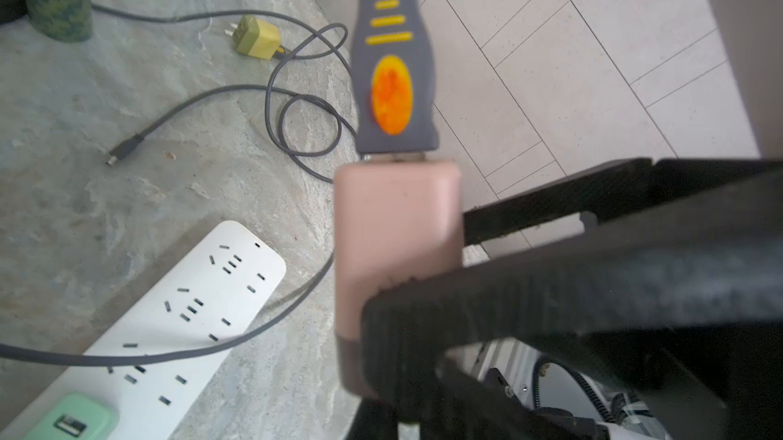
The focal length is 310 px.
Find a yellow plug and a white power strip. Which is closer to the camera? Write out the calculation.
Yellow plug: pixel (257, 36), depth ≈ 38.0 cm
White power strip: pixel (201, 306), depth ≈ 23.6 cm
Depths: 23.6 < 38.0
Closer to the camera: white power strip
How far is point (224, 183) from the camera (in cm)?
31.2
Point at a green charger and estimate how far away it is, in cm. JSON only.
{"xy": [78, 418], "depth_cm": 17.4}
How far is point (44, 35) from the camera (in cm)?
26.9
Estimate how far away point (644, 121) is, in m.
0.426
